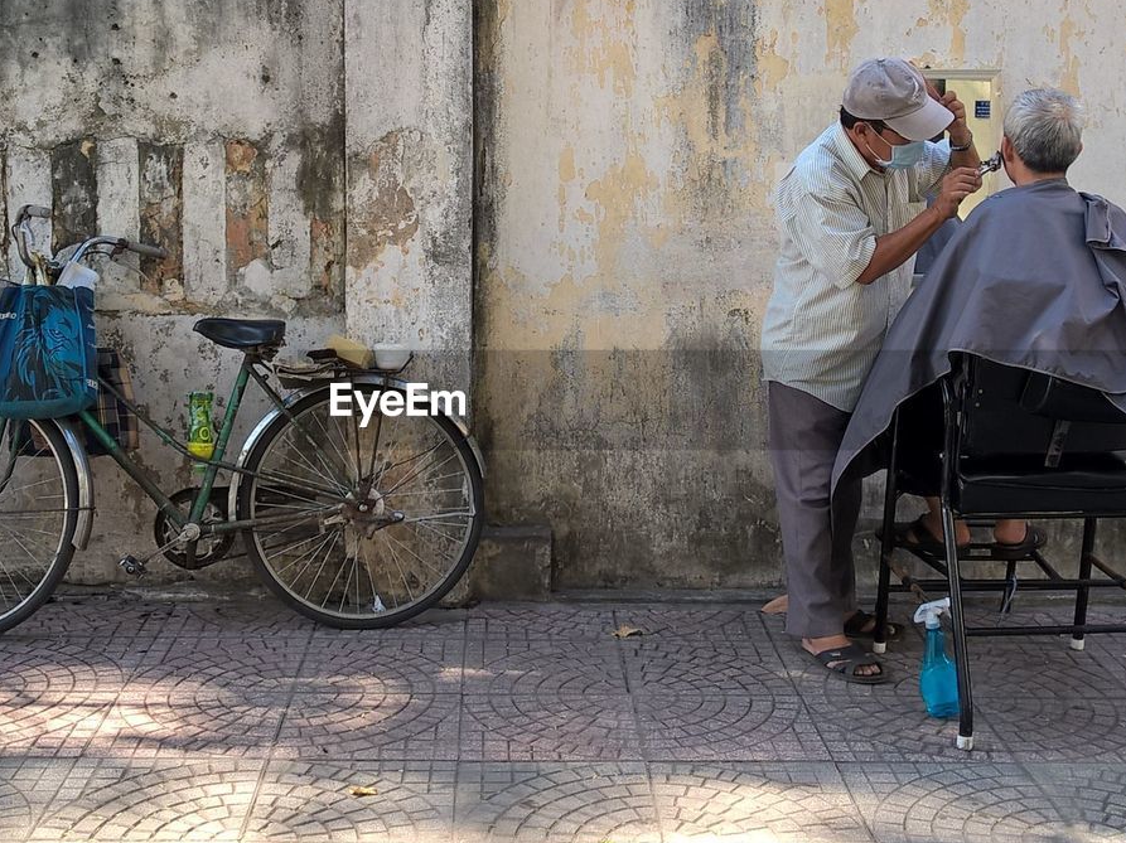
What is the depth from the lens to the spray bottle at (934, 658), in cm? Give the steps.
Opposite edges: (930, 601), (942, 719)
True size across the line of sight ~ 34.1 cm
Size in pixels = sqrt((942 - 930)**2 + (719 - 601)**2) = 119 px
Focal length ~ 1530 px
Depth = focal length * true size / size in pixels = 1530 * 34.1 / 119 = 438.4 cm
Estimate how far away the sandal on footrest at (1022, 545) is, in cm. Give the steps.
Opposite edges: (992, 556), (1045, 534)
True size across the line of sight ~ 18.3 cm
Size in pixels = sqrt((1045 - 992)**2 + (556 - 534)**2) = 57 px
Depth = focal length * true size / size in pixels = 1530 * 18.3 / 57 = 491.2 cm
